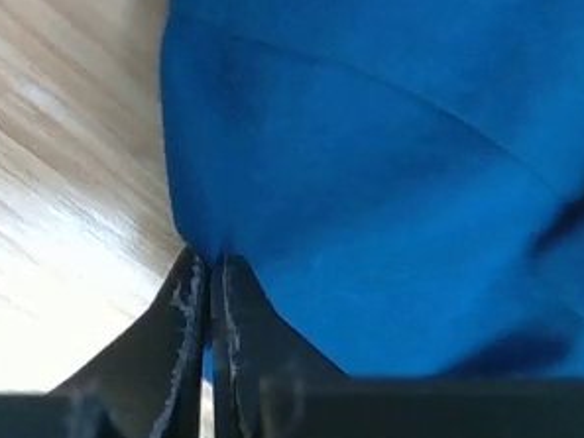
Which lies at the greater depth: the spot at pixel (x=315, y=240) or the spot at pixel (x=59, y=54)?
Comparing the spot at pixel (x=315, y=240) with the spot at pixel (x=59, y=54), the object at greater depth is the spot at pixel (x=315, y=240).
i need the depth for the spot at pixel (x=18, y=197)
Seen from the camera, the spot at pixel (x=18, y=197) lies at a depth of 14.3 cm.
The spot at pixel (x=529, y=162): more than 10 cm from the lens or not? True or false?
True
